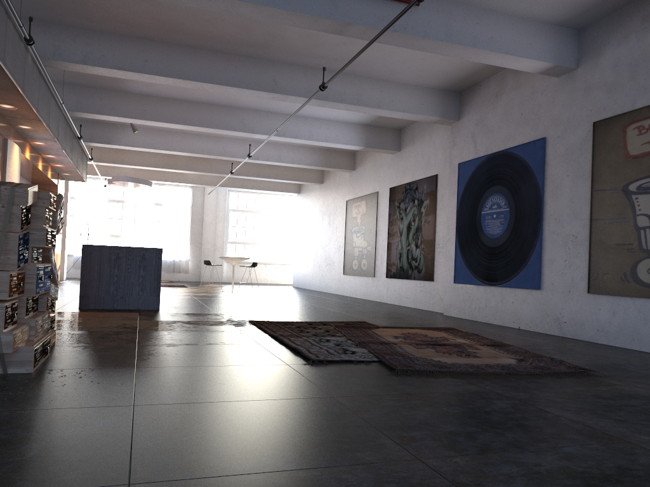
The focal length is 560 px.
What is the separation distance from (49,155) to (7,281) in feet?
28.1

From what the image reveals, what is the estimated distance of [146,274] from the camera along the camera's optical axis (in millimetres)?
8686

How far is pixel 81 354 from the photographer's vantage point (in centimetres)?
442

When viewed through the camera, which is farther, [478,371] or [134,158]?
[134,158]

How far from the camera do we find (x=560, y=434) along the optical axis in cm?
274

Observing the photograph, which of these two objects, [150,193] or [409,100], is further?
[150,193]

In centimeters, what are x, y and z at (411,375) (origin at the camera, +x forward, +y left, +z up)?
(413, -46, -88)

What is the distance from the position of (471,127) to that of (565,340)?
425 cm

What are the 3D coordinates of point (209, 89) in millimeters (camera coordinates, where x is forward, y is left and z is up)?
(8781, 2186, 2597)

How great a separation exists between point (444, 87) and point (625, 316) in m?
5.16

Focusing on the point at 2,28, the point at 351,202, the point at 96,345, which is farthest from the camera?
the point at 351,202

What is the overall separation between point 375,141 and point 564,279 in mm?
6383

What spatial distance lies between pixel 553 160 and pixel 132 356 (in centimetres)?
587

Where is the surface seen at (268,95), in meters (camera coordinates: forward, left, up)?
(8.94, 1.29, 2.55)

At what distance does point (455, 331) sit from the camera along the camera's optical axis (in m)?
7.04

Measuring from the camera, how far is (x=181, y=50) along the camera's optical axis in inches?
328

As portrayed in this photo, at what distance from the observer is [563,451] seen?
2.47 metres

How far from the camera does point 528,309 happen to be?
313 inches

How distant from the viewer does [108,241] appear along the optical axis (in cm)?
2124

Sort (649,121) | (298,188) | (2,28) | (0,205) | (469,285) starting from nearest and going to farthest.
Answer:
1. (0,205)
2. (2,28)
3. (649,121)
4. (469,285)
5. (298,188)

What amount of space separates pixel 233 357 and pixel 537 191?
516 cm

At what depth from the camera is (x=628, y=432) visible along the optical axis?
2832 millimetres

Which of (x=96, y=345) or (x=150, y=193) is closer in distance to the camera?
(x=96, y=345)
